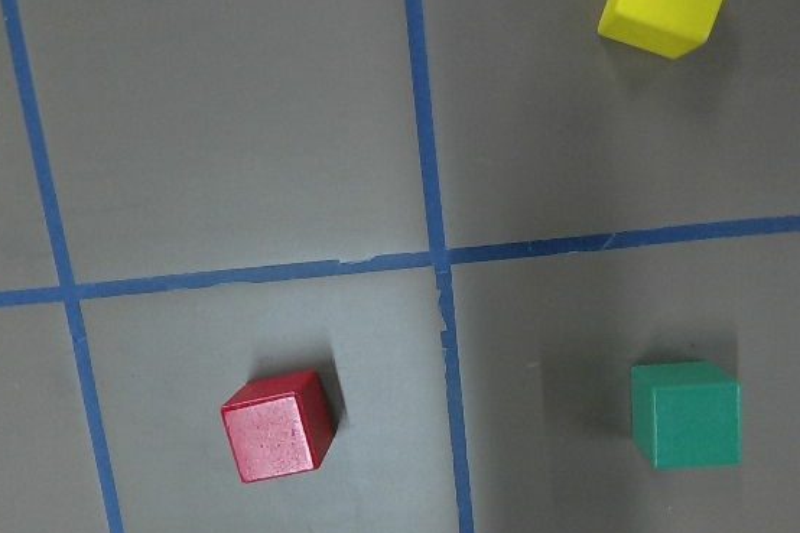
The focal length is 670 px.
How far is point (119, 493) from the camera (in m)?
0.458
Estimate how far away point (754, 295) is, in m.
0.411
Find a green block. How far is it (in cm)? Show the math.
Location: (683, 403)
Edges: (632, 417), (740, 413)
Apparent size = √((740 − 632)² + (417 − 413)²) = 108 px
Real size ≈ 6.2 cm
Depth = focal length × real size ÷ apparent size = 670 × 6.2 ÷ 108 = 38.5 cm
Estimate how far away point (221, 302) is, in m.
0.429
